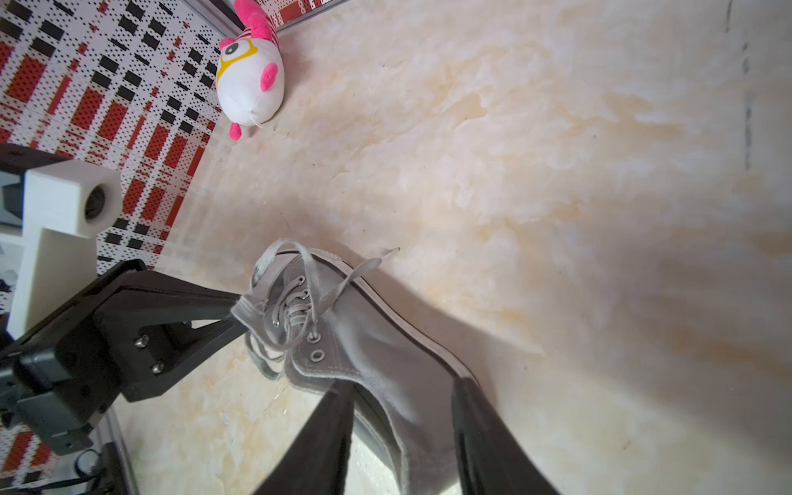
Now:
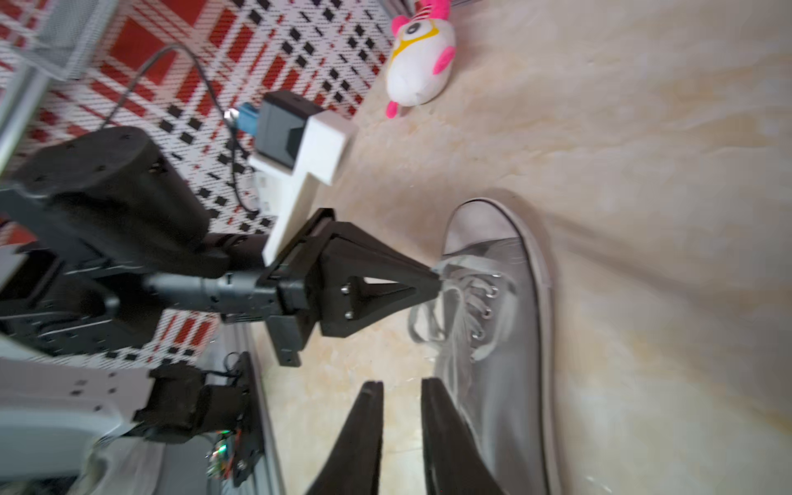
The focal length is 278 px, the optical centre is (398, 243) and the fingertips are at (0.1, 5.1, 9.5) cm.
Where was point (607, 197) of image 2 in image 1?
[403, 176]
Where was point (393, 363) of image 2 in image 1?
[261, 387]
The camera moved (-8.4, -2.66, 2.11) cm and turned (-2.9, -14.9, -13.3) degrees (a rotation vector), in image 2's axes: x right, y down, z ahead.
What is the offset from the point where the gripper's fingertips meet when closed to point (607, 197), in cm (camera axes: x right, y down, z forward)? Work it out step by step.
Match in image 1: (403, 176)
Lens distortion: small
With the camera's turn undone = (403, 176) rotated by (2.9, 14.9, 13.3) degrees = (496, 169)
Parallax in x = 496 − 607 = -111 px
Pixels from centre = 496 − 398 = 98 px
Depth = (focal length × move right − pixels from centre × move ahead) ÷ parallax = (278 × (-8.4) − 98 × 2.11) ÷ (-111) = (-2335.2 − 206.78) ÷ (-111) = -2541.98 ÷ (-111) = 22.9 cm
Right of the camera ≈ 17.3 cm
Down from the camera ≈ -3.5 cm
Offset = (right, down, depth) − fingertips = (17.3, -3.5, 22.9) − (0.1, 5.1, 9.5) = (17.2, -8.6, 13.4) cm
Between the fingers? no
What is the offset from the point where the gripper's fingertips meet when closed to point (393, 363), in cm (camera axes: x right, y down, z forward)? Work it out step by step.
Match in image 1: (261, 387)
Lens distortion: small
With the camera's turn undone = (261, 387) rotated by (2.9, 14.9, 13.3) degrees = (320, 334)
Parallax in x = 320 − 393 = -73 px
Pixels from centre = 320 − 398 = -78 px
Depth = (focal length × move right − pixels from centre × move ahead) ÷ parallax = (278 × (-8.4) − (-78) × 2.11) ÷ (-73) = (-2335.2 − (-164.58)) ÷ (-73) = -2170.62 ÷ (-73) = 29.7 cm
Right of the camera ≈ -0.5 cm
Down from the camera ≈ 12.0 cm
Offset = (right, down, depth) − fingertips = (-0.5, 12.0, 29.7) − (0.1, 5.1, 9.5) = (-0.6, 6.9, 20.2) cm
Between the fingers? no
